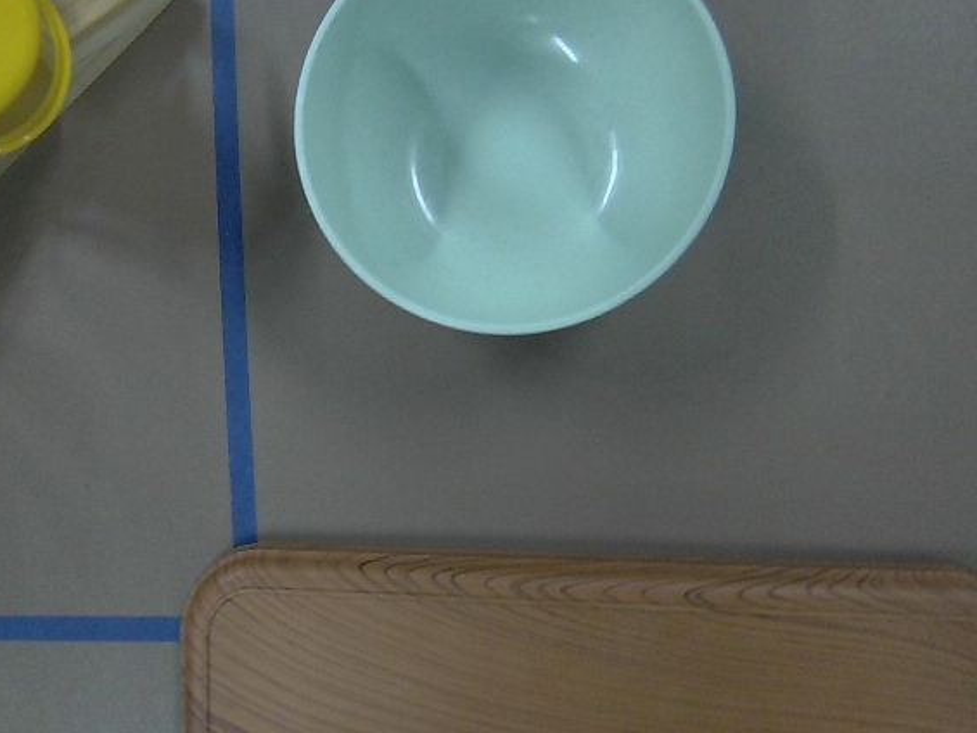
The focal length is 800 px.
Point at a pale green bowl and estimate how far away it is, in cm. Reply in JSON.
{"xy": [512, 113], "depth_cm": 30.1}
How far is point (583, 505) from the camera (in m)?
0.311
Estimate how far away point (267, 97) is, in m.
0.319
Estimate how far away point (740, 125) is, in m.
0.308
